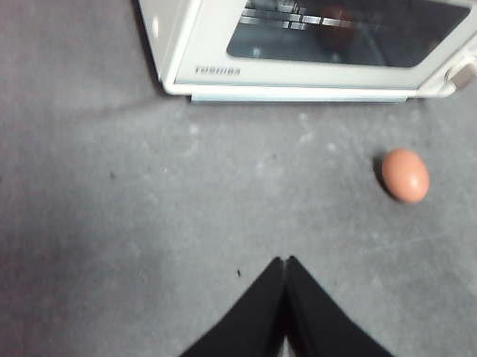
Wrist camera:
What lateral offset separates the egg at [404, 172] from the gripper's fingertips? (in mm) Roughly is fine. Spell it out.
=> right: one hundred nineteen millimetres
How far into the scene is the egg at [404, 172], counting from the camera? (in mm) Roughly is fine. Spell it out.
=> four hundred thirty-one millimetres
